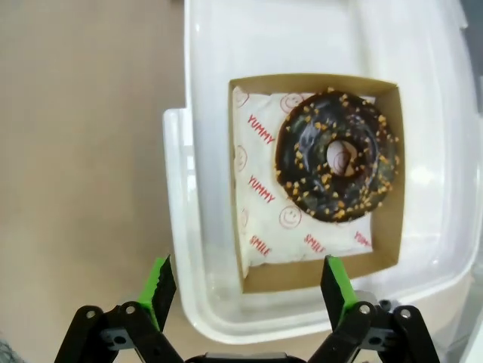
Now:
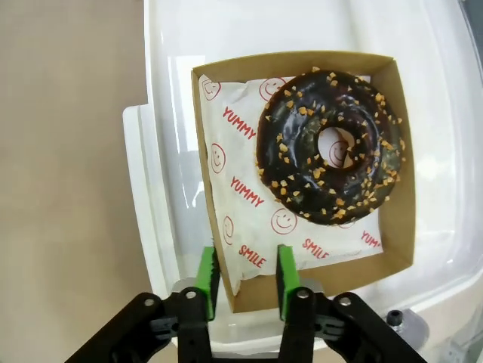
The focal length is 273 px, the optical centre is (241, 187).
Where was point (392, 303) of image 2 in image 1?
[381, 294]
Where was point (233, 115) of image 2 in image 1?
[256, 122]
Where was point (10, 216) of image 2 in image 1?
[40, 197]
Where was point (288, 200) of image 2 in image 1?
[299, 199]
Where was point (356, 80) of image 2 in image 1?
[363, 102]
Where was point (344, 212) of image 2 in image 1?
[343, 212]
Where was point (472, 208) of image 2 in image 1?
[458, 217]
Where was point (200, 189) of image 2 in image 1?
[224, 183]
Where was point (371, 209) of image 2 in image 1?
[366, 212]
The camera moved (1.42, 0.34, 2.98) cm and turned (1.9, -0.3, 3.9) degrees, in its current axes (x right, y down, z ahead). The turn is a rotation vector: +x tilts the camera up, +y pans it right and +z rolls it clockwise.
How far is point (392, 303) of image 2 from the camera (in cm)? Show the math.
In image 1: (381, 294)
Lens distortion: too large to triangulate
Estimated depth ≈ 17.4 cm
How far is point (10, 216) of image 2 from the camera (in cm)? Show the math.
In image 1: (40, 197)
Lens distortion: too large to triangulate
Estimated depth ≈ 16.7 cm
